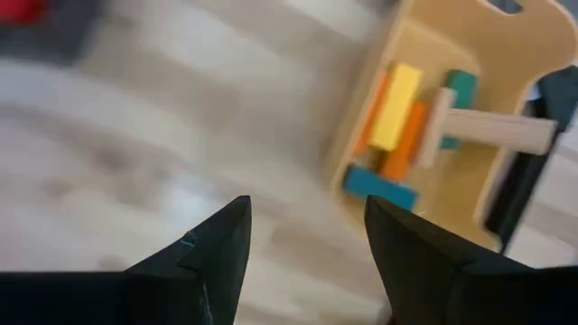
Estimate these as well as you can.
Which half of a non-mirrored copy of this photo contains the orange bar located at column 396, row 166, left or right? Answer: right
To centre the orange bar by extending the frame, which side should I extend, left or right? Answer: right
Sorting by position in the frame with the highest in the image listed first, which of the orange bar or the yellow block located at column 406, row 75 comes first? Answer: the yellow block
